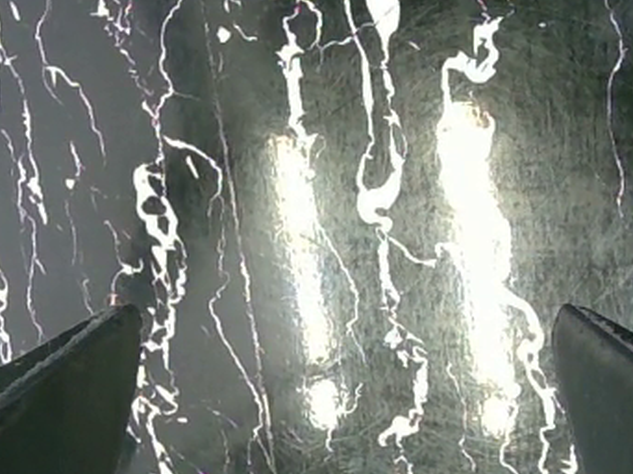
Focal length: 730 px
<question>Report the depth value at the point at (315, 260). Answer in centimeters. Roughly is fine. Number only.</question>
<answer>32</answer>
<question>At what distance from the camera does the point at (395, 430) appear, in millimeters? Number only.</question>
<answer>320</answer>
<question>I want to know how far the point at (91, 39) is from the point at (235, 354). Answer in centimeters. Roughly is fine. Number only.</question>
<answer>17</answer>
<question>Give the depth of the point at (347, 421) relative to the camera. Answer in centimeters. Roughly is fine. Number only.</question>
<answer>33</answer>
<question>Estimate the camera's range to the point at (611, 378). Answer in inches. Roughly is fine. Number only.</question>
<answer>5</answer>
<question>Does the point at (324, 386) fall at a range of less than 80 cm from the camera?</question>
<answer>Yes.</answer>
